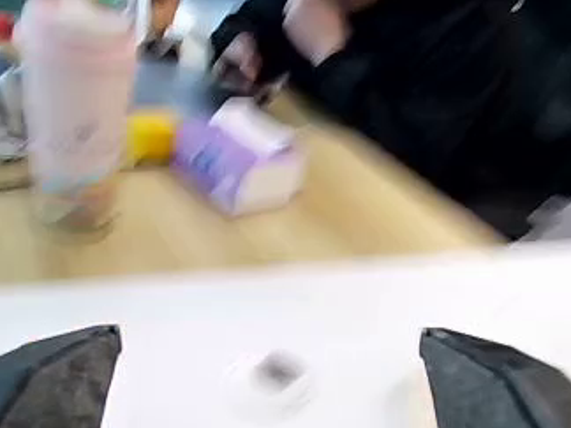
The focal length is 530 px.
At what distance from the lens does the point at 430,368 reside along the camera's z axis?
96 millimetres

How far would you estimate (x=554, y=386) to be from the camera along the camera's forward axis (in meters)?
0.069

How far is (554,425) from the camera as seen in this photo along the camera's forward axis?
0.201 feet

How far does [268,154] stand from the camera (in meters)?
0.568

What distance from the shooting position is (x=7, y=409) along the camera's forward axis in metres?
0.059
